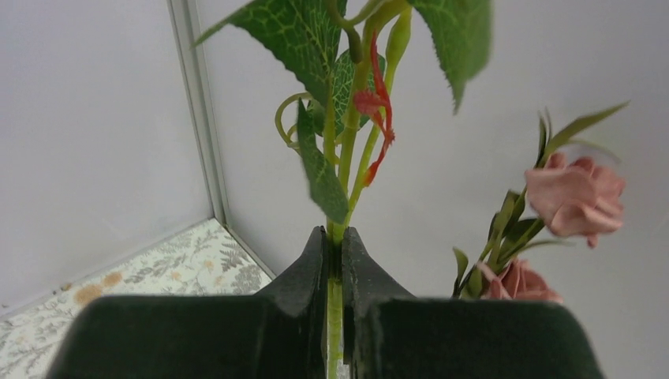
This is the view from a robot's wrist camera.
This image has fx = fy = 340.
Which of these two is further from the camera: pixel column 388, row 183, pixel column 555, row 249? pixel column 388, row 183
Which of these two is further from the camera: pixel column 187, row 271, pixel column 482, row 44? pixel column 187, row 271
Which of these two is further from the camera: pixel column 197, row 168, pixel column 424, row 257? pixel column 197, row 168
please estimate depth for pixel column 573, row 54
Measure in centimetres. roughly 19.0 cm
Estimate the distance that separates pixel column 197, row 168 and pixel column 424, row 257. Measure in centimetres. roughly 48.5 cm
Quick check: how far is pixel column 555, row 249 from pixel column 388, row 183 (centimetres)? roughly 15.8 cm
